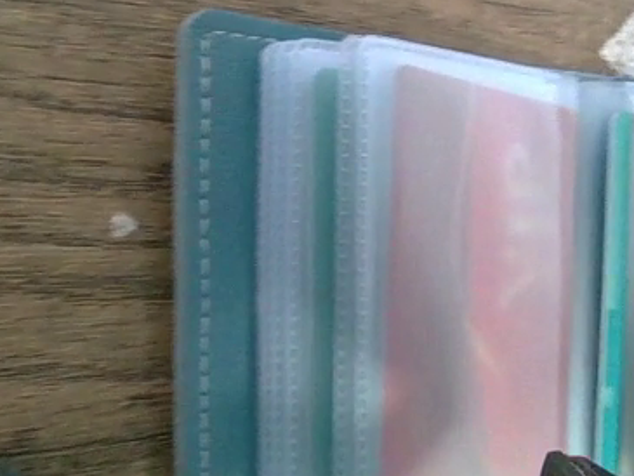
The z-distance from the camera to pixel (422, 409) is 10.9 cm.
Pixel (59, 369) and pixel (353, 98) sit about 5.9 cm from each other.
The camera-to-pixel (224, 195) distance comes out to 10.1 cm.
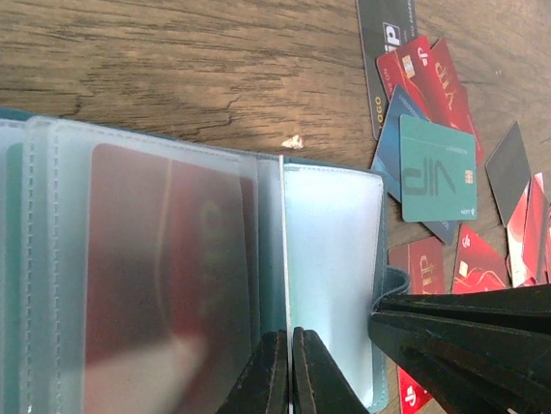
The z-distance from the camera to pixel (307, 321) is 12.8 cm.
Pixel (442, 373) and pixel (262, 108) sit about 11.9 cm from each other.
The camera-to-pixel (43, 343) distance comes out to 7.6 cm.
